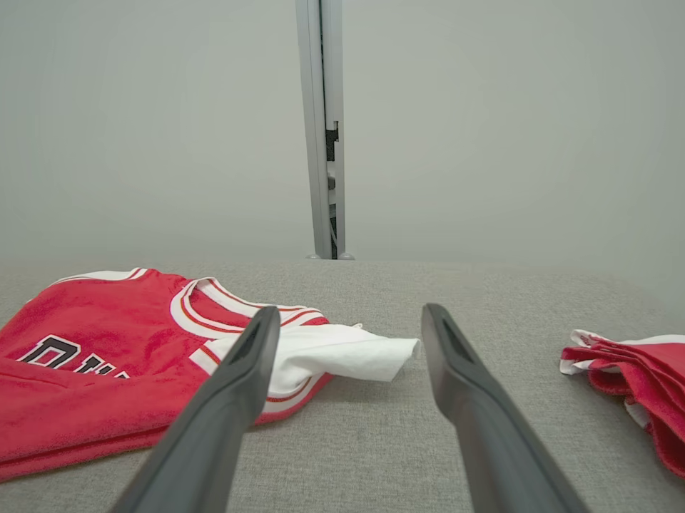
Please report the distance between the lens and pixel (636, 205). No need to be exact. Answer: 64 centimeters
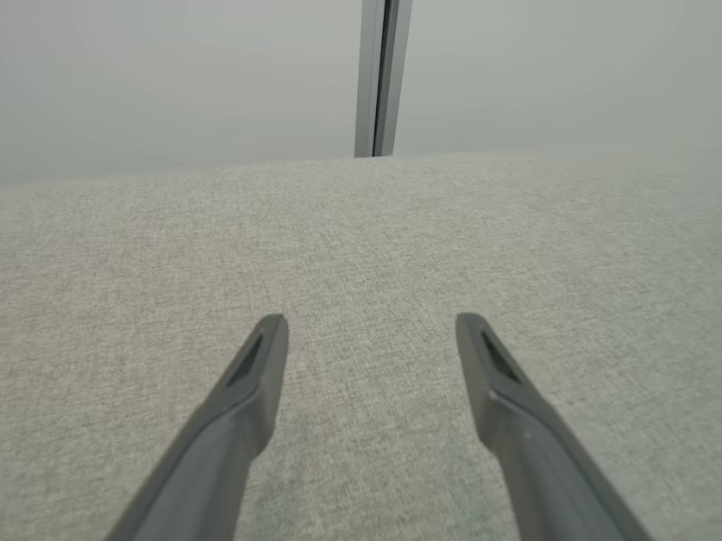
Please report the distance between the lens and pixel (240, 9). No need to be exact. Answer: 47 centimeters
